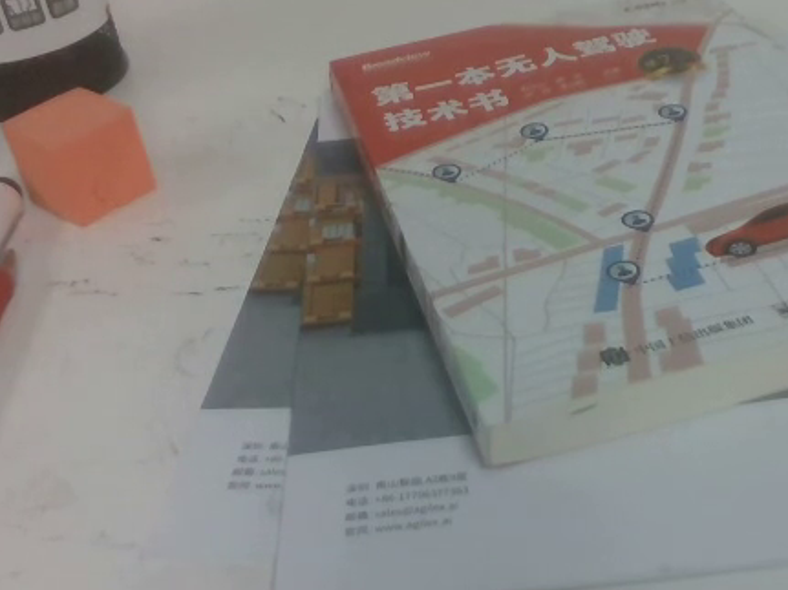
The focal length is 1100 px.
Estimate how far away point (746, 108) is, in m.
0.448
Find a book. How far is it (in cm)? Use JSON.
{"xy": [655, 221], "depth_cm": 38.2}
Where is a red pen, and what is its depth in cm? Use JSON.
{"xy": [0, 289], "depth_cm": 39.1}
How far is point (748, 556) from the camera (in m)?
0.285
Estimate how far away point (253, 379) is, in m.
0.355
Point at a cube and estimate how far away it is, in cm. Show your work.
Pixel: (77, 147)
Endpoints: (53, 97), (109, 210)
Span in the image = √((109 − 53)² + (210 − 97)²) = 126 px
Actual span ≈ 4.8 cm
Depth = focal length × actual span / span in the image = 1100 × 4.8 / 126 = 41.9 cm
